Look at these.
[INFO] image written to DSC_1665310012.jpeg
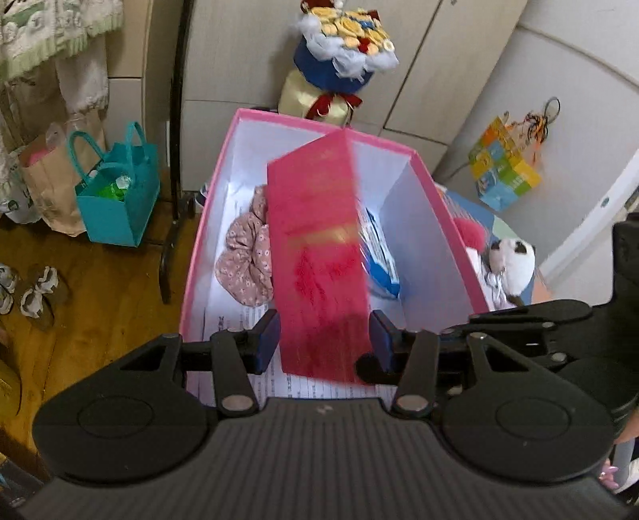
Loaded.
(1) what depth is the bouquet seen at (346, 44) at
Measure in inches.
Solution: 21.1in from the camera.
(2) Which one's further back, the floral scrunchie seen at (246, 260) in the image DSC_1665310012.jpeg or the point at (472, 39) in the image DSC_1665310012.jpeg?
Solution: It's the point at (472, 39) in the image DSC_1665310012.jpeg.
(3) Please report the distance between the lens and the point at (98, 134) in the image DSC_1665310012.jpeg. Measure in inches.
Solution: 29.1in from the camera.
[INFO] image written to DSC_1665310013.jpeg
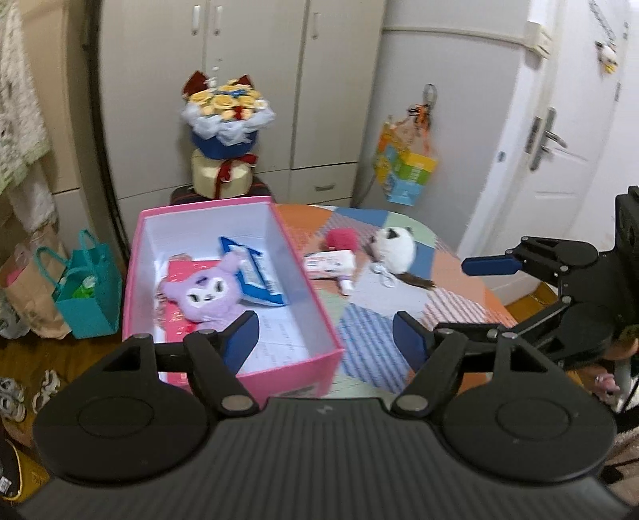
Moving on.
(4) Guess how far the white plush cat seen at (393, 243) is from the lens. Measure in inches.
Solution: Looks like 20.0in.
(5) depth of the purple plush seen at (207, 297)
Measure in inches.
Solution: Close to 12.7in.
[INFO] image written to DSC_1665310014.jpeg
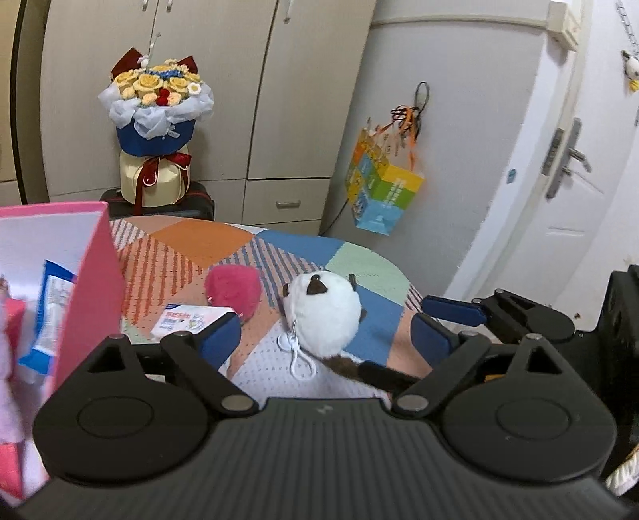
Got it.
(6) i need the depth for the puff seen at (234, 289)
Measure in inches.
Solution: Around 11.0in.
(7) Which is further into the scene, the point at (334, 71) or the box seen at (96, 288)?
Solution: The point at (334, 71) is more distant.
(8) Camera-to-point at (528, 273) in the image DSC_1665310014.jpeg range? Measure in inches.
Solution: The camera is 31.3in from the point at (528, 273) in the image DSC_1665310014.jpeg.
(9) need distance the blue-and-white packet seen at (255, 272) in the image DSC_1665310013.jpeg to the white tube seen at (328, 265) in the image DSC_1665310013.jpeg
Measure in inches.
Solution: approx 4.8in
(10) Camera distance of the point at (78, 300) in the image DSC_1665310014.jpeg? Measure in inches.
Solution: 5.9in from the camera.
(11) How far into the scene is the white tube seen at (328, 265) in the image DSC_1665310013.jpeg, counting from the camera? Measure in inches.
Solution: It's roughly 19.0in from the lens.
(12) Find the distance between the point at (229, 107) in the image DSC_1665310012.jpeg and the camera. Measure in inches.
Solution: I'd estimate 33.6in.
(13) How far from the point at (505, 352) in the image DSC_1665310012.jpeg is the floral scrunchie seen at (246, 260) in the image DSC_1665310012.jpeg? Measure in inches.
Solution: About 8.9in apart.
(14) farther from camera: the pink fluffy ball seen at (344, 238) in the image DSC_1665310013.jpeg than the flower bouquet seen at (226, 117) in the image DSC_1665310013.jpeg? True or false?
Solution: False.
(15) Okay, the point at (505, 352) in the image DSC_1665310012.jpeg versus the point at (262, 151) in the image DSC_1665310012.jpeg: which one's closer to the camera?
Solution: The point at (505, 352) in the image DSC_1665310012.jpeg is the nearer one.
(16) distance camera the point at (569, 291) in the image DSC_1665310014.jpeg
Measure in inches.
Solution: Around 43.6in.
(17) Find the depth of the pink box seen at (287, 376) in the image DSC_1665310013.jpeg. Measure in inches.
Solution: Close to 10.0in.
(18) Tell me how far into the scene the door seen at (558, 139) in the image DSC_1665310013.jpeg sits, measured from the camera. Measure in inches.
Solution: Its depth is about 26.7in.
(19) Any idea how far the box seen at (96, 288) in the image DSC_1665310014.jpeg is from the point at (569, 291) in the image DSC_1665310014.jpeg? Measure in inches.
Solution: Best guess: 67.4in.
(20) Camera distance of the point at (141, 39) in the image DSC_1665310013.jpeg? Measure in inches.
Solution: Approximately 24.7in.
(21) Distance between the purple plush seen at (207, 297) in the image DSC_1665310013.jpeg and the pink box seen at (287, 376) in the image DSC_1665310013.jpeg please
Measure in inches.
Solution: Approximately 5.4in.
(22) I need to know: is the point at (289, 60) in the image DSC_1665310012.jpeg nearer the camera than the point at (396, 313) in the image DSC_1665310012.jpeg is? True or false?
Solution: False.
